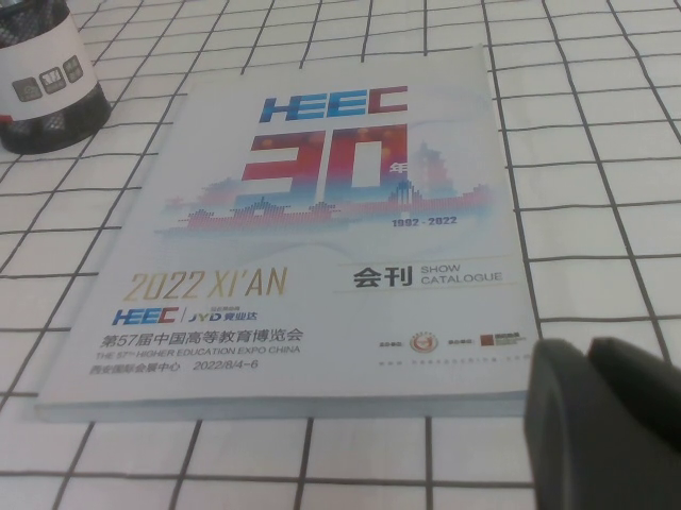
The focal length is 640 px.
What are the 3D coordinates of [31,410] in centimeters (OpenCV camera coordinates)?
(-14.0, 6.9, 30.2)

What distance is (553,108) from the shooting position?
0.418 meters

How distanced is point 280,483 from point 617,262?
18.8 centimetres

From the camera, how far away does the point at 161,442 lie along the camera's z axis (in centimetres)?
27.7

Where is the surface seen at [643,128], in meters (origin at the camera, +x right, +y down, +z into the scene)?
(0.186, -0.081, 0.389)

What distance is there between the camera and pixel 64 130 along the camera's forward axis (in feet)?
1.566

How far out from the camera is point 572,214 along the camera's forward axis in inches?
13.38

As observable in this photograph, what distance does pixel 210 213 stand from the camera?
38.2 centimetres

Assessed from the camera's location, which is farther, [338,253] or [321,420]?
[338,253]

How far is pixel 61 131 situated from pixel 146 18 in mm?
232

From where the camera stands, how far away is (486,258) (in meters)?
0.315

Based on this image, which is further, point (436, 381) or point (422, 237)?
point (422, 237)

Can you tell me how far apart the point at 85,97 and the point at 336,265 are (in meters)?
0.269

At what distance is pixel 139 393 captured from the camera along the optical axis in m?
0.290

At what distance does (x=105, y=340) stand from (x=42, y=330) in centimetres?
4.7

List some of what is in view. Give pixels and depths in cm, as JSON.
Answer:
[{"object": "white HEEC catalogue", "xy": [319, 213], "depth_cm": 36.5}]

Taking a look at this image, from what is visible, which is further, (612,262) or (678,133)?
(678,133)

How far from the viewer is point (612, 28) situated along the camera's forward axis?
1.601ft
